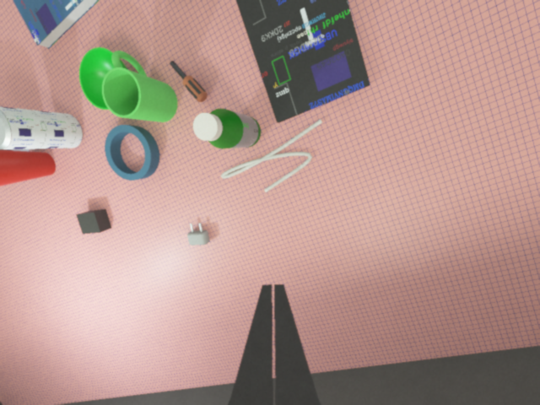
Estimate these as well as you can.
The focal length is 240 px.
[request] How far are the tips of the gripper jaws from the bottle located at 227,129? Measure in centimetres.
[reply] Approximately 22.2 cm
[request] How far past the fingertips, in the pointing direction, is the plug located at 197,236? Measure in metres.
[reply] Approximately 0.301 m
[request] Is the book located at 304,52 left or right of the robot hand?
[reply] Right
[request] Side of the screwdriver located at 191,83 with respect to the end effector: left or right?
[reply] Left
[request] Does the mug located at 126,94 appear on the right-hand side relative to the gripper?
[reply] No
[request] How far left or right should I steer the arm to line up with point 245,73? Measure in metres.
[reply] Left by 0.041 m
